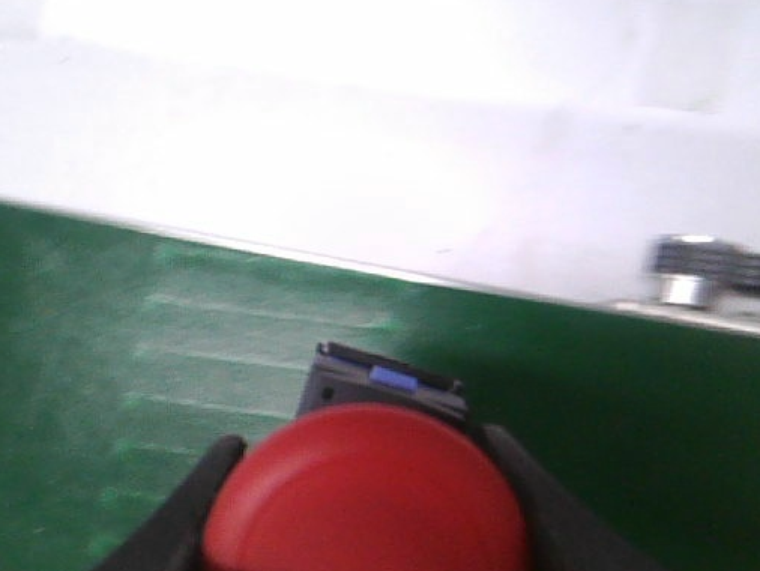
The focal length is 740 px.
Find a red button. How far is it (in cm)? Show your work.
Position in the image: (365, 538)
Edges: (205, 534), (524, 534)
Apparent span = 524 - 205 = 319 px
Real span ≈ 3.6 cm
Distance from the camera = focal length * real span / apparent span = 740 * 3.6 / 319 = 8.4 cm
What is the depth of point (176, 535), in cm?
8.4
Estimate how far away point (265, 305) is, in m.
0.220
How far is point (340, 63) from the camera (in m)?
0.295
